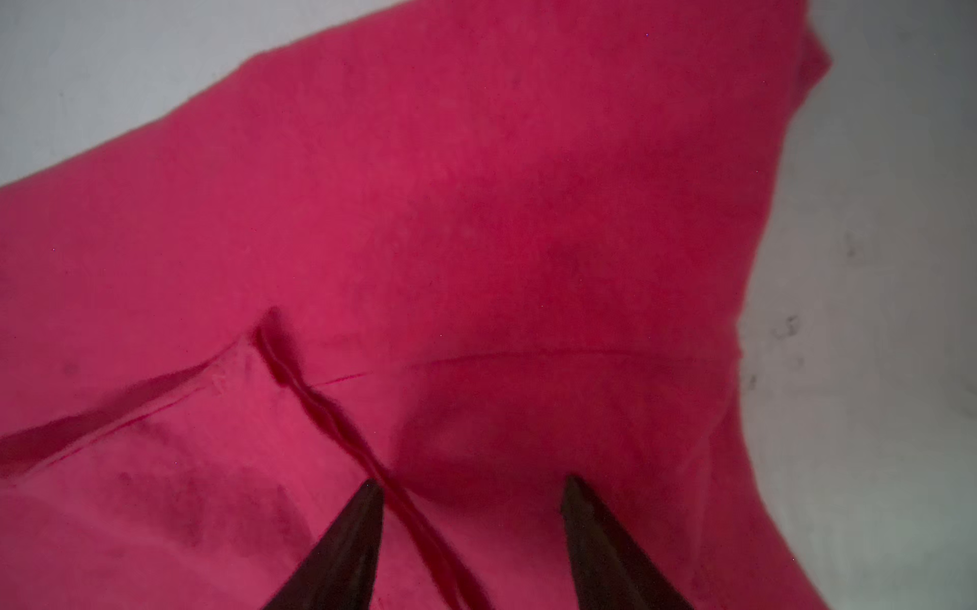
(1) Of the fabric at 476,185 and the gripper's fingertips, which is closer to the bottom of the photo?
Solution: The gripper's fingertips.
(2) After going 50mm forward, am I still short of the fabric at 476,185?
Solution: No.
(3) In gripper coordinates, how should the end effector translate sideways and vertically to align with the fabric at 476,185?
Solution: Right by 3mm, up by 72mm.
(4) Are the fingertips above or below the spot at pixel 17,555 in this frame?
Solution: Above.
